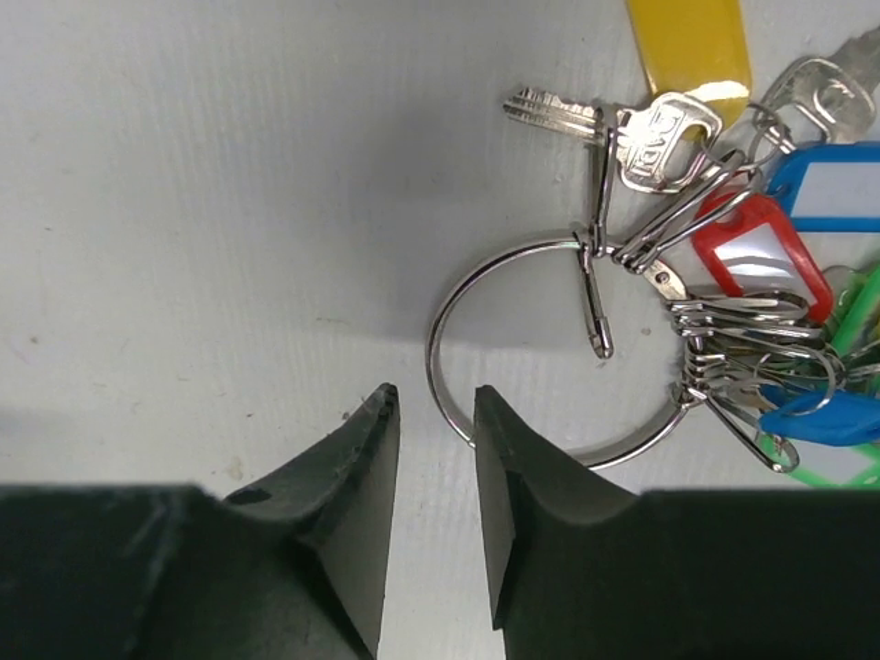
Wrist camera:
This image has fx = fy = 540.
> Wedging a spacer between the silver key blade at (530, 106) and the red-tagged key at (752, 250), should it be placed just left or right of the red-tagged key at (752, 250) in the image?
left
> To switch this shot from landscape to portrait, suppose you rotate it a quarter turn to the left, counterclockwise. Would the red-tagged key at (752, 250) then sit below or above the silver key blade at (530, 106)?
above
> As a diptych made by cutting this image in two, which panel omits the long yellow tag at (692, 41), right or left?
left
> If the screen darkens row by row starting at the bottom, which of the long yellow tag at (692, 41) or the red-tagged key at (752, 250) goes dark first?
the red-tagged key
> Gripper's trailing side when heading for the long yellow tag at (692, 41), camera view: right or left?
left
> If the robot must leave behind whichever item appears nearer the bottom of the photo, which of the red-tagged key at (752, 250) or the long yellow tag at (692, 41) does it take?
the long yellow tag
